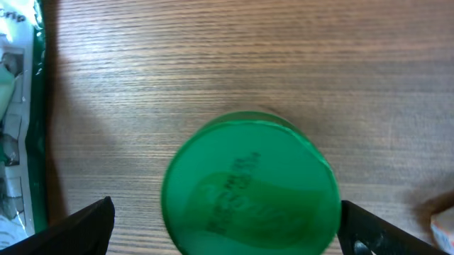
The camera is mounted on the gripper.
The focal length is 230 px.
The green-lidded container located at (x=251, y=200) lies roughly 0.017 meters from the fingertips.
